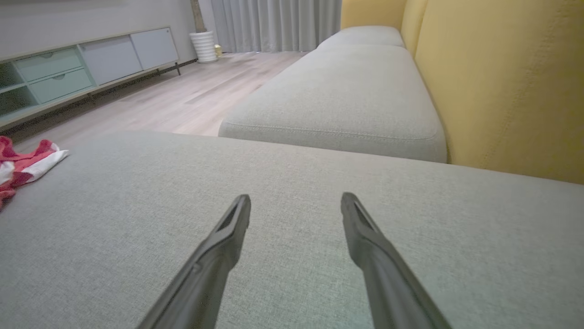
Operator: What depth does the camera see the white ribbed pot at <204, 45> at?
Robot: 305 cm
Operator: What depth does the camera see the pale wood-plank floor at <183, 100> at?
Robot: 185 cm
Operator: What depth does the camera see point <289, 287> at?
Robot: 17 cm
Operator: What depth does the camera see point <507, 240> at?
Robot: 20 cm
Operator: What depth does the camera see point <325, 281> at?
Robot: 18 cm
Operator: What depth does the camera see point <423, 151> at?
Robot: 46 cm
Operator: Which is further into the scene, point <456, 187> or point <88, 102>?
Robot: Point <88, 102>
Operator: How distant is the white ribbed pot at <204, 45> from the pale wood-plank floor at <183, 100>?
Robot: 172 cm
